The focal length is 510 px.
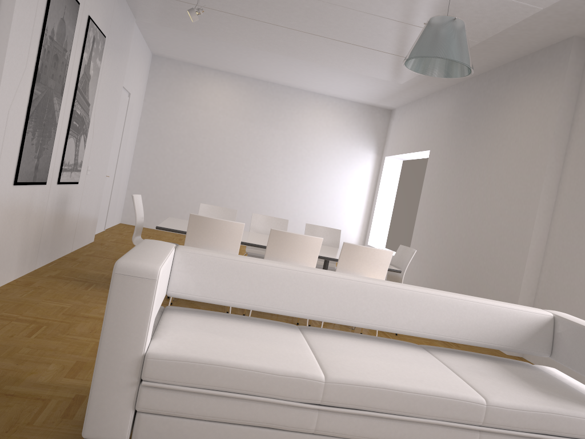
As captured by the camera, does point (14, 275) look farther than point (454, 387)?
Yes

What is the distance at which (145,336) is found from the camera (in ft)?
6.67

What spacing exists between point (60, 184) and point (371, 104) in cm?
725

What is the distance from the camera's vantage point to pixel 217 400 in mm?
2081

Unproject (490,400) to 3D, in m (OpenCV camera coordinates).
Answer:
(0.89, 0.86, 2.27)

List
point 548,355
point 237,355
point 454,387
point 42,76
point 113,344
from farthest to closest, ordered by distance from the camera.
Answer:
point 42,76 > point 548,355 > point 454,387 > point 237,355 > point 113,344

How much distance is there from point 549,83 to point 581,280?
2241 millimetres

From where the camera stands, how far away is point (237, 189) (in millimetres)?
10711

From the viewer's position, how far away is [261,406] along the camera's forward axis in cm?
211

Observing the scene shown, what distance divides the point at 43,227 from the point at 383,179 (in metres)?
7.38

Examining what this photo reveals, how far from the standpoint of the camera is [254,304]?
270 cm

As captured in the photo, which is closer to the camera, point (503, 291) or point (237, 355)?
point (237, 355)

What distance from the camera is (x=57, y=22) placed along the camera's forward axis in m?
4.39

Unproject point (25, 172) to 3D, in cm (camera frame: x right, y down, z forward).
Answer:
(-227, -31, 431)

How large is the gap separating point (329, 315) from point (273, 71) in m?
7.64

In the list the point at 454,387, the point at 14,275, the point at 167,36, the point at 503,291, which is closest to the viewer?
the point at 454,387

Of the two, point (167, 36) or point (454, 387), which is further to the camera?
point (167, 36)

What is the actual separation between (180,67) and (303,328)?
8.69m

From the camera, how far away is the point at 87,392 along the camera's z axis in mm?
2689

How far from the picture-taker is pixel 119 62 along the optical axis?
697cm

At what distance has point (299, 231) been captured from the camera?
11.0 meters

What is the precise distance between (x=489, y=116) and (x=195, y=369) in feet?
19.7

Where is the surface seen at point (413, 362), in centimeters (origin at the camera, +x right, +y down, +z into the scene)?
(61, 78, 258)
